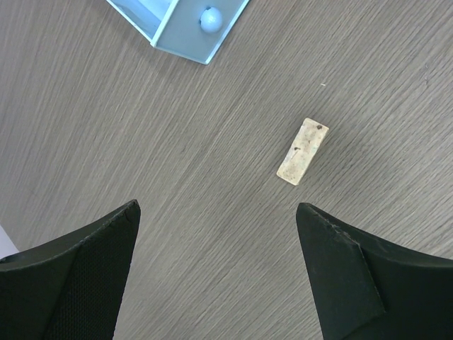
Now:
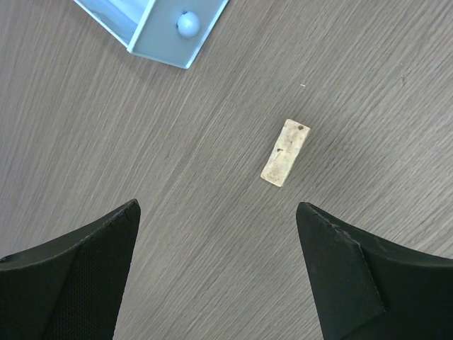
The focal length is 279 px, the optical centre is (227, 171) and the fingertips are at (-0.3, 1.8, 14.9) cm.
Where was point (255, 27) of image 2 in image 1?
[277, 24]
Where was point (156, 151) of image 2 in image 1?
[172, 145]
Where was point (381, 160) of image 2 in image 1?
[400, 163]
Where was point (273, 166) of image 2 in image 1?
[289, 165]
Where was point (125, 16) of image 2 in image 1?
[147, 10]
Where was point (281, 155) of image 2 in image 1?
[298, 153]
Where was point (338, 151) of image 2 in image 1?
[356, 152]
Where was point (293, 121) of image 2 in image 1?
[312, 120]
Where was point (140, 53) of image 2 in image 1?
[162, 47]
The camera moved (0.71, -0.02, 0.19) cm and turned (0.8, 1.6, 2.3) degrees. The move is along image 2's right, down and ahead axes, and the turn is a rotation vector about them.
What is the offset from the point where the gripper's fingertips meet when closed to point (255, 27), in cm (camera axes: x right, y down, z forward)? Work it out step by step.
Match in image 1: (277, 24)
Lens distortion: small
Corrected for the turn = (277, 24) rotated by (-0.8, -1.6, -2.3) degrees = (263, 28)
Shift in x = 263 − 255 = 8 px, too small to triangulate
Estimated depth ≈ 23.6 cm
Right of the camera = (x − centre x) × depth ÷ focal length = (255 − 227) × 23.6 ÷ 279 = 2.4 cm
Down from the camera = (y − centre y) × depth ÷ focal length = (27 − 171) × 23.6 ÷ 279 = -12.2 cm
Offset = (right, down, depth) − fingertips = (2.4, -12.2, 23.6) − (-0.3, 1.8, 14.9) = (2.7, -14.0, 8.7) cm
If I closed now, would that point be between the fingertips? no
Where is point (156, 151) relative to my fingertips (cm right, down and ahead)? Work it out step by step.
Match in image 1: (172, 145)
Lens distortion: small
Corrected for the turn = (172, 145) rotated by (-0.8, -1.6, -2.3) degrees = (163, 151)
Shift in x = 163 − 156 = 7 px, too small to triangulate
Estimated depth ≈ 29.2 cm
Right of the camera = (x − centre x) × depth ÷ focal length = (156 − 227) × 29.2 ÷ 279 = -7.4 cm
Down from the camera = (y − centre y) × depth ÷ focal length = (151 − 171) × 29.2 ÷ 279 = -2.1 cm
Offset = (right, down, depth) − fingertips = (-7.4, -2.1, 29.2) − (-0.3, 1.8, 14.9) = (-7.1, -3.9, 14.3) cm
If I closed now, would that point be between the fingertips? no
